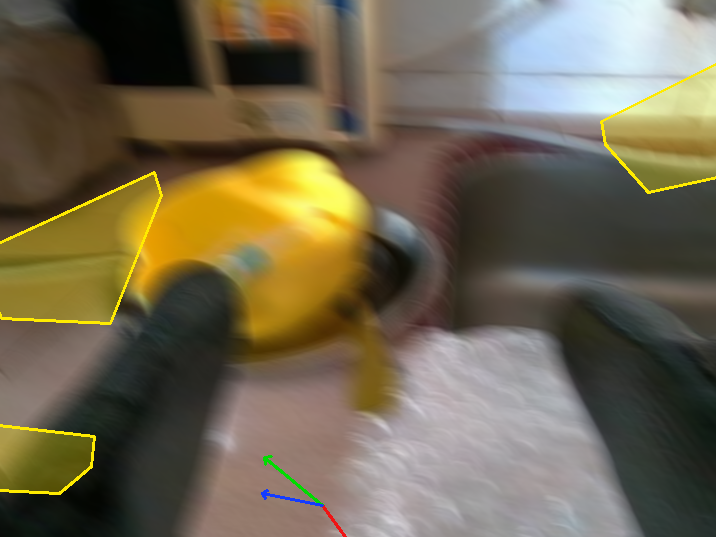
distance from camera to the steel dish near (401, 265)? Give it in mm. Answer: 278 mm
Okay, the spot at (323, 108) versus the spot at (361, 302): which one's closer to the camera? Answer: the spot at (361, 302)
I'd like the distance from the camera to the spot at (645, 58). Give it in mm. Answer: 485 mm
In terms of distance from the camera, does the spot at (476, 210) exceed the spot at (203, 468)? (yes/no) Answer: yes
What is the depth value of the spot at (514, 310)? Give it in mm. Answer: 494 mm
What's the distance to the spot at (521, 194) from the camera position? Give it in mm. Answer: 471 mm
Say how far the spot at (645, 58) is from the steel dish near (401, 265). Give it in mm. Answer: 380 mm
